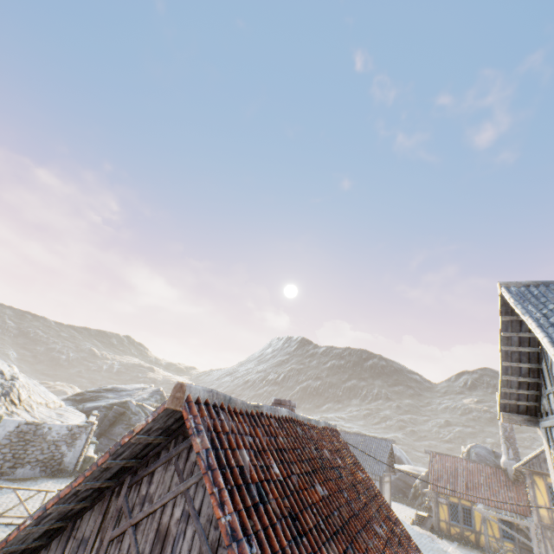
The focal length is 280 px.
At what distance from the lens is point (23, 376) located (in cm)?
3070

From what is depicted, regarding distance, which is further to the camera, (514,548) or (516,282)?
(514,548)

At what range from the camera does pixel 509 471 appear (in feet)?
75.2

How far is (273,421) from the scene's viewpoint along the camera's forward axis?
5.31 meters

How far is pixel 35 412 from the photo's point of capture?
22.6 meters

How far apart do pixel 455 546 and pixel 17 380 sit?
37.3 meters

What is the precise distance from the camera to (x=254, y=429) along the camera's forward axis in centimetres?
446

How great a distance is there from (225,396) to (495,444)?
94613mm

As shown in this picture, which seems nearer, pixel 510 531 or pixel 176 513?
pixel 176 513

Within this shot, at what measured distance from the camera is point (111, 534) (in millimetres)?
3695

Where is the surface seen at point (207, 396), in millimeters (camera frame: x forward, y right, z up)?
(3869, -973, -1675)

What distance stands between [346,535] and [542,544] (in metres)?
24.3

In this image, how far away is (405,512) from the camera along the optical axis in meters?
27.8

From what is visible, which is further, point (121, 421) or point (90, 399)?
point (90, 399)

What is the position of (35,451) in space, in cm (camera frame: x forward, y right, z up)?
(1709, -1493, -1076)

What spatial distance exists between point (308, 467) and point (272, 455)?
3.95 ft

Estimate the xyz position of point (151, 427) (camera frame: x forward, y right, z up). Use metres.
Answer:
(3.65, -1.65, -1.98)

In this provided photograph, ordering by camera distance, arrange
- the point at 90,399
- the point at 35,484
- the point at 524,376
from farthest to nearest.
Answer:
the point at 90,399 → the point at 35,484 → the point at 524,376

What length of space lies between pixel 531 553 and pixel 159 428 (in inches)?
1177

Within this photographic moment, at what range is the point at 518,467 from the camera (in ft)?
62.6

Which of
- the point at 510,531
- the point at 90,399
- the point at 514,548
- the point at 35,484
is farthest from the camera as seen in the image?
the point at 90,399

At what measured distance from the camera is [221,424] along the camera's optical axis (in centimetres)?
374

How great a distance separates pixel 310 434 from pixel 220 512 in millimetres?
4436
